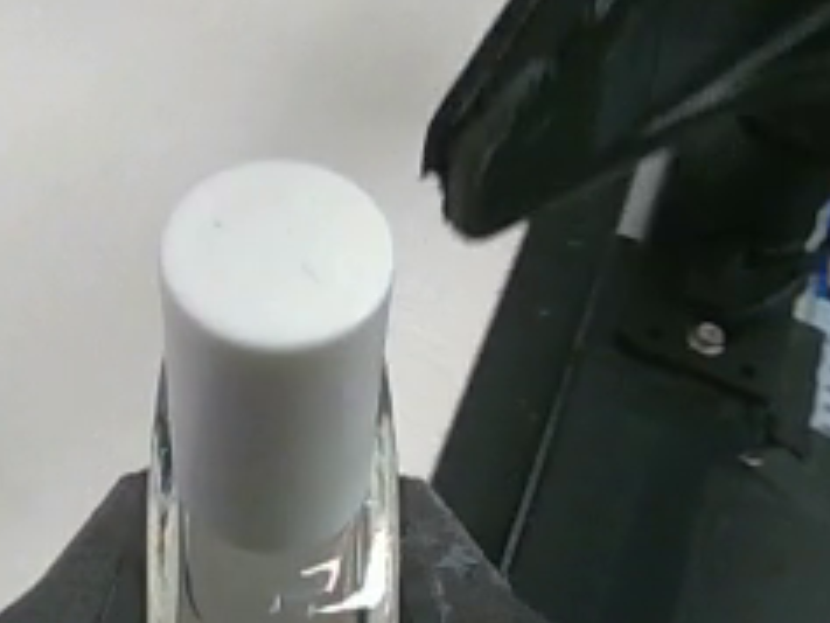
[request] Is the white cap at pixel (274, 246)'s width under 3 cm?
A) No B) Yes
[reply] B
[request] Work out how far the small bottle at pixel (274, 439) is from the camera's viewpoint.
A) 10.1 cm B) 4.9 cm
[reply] A
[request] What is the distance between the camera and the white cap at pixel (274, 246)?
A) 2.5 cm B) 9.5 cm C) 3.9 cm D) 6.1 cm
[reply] B
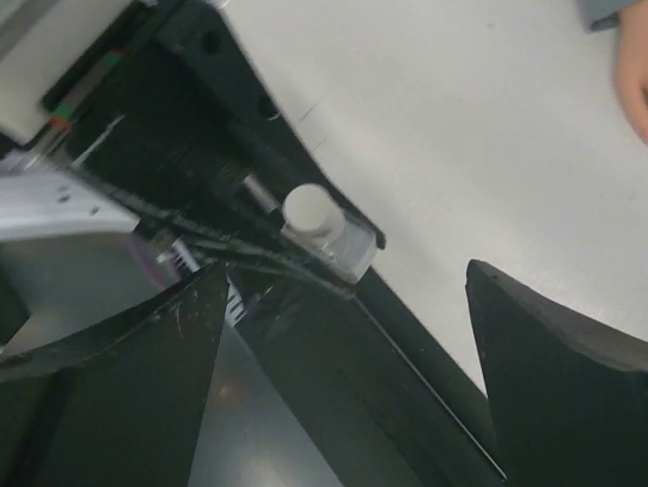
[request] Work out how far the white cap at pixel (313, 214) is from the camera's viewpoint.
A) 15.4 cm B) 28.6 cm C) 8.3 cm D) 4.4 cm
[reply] A
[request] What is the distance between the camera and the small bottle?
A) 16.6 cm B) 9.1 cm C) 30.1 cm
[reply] A
